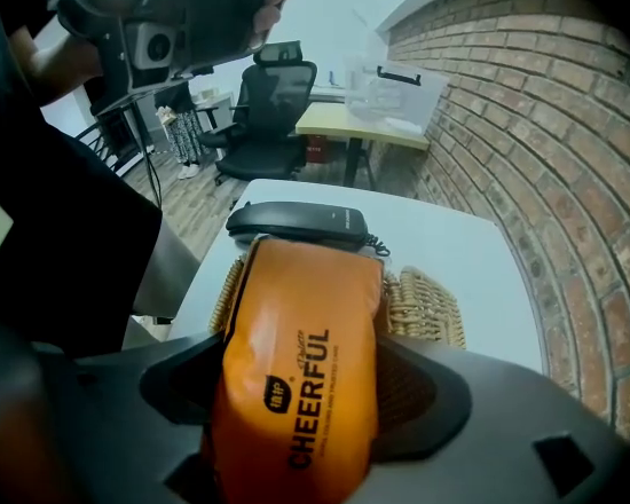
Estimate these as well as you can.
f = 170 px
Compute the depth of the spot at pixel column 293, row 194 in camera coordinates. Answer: About 31 centimeters
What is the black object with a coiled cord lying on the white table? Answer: It is a telephone with a handset.
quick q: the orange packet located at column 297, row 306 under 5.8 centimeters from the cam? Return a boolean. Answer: False
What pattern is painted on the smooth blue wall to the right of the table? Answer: The wall on the right is not smooth and blue; it is made of reddish-brown bricks.
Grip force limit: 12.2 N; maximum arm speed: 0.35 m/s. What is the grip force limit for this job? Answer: The grip force limit is 12.2 N.
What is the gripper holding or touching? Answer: An orange packet
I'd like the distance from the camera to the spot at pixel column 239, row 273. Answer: About 13 centimeters
